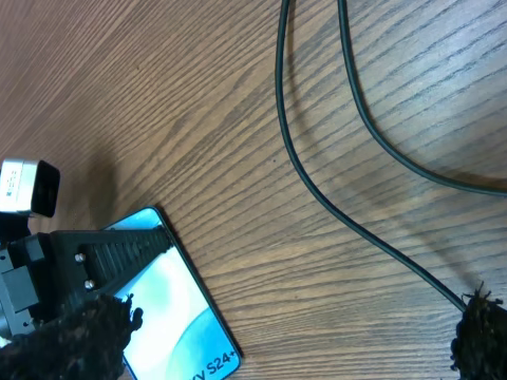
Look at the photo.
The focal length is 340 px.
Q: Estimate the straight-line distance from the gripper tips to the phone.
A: 25.8 centimetres
